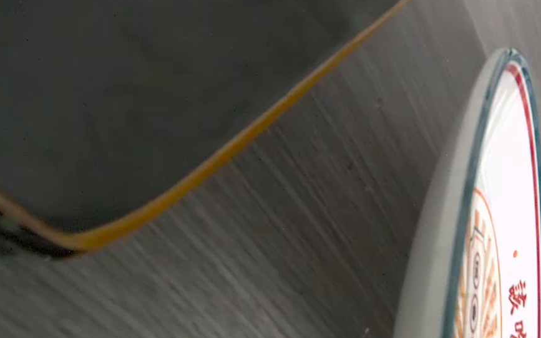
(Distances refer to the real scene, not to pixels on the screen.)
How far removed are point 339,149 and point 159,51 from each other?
0.091 meters

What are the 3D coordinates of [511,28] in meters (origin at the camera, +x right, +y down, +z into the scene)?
(0.141, -0.078, 0.216)

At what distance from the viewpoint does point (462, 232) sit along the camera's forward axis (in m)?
0.067

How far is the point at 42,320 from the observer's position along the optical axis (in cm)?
12.1

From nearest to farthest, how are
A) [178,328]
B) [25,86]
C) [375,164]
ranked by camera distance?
[25,86] < [178,328] < [375,164]

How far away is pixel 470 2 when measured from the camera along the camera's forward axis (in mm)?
195

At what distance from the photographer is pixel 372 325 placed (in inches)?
6.91

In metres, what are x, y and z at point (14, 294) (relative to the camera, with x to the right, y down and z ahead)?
(-0.055, 0.026, 0.118)

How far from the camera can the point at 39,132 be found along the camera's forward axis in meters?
0.074

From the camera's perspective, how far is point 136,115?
0.080 meters

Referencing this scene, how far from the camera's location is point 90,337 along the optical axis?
0.413ft

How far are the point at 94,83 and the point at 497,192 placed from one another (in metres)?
0.155

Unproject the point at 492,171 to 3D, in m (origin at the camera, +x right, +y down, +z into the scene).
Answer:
(0.092, 0.001, 0.157)

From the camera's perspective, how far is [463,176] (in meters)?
0.072

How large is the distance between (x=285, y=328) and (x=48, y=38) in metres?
0.113

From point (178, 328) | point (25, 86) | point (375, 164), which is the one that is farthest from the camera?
point (375, 164)

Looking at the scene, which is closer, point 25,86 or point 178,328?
point 25,86

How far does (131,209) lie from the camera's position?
79mm

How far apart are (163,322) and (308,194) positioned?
56mm

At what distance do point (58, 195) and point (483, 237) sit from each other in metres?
0.153

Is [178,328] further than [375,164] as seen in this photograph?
No
